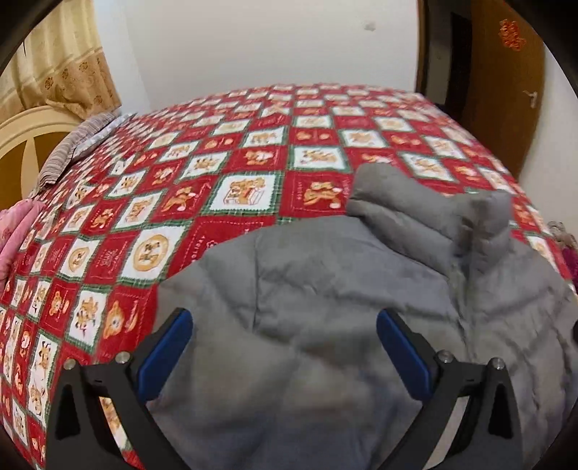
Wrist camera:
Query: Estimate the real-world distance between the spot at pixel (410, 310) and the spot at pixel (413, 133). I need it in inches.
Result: 16.4
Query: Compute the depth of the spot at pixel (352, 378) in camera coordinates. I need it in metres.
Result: 0.115
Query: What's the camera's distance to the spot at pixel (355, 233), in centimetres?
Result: 17.5
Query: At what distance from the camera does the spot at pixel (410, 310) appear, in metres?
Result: 0.135
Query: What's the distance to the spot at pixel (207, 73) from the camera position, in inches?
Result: 52.2
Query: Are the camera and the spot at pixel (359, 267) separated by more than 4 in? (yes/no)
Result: yes
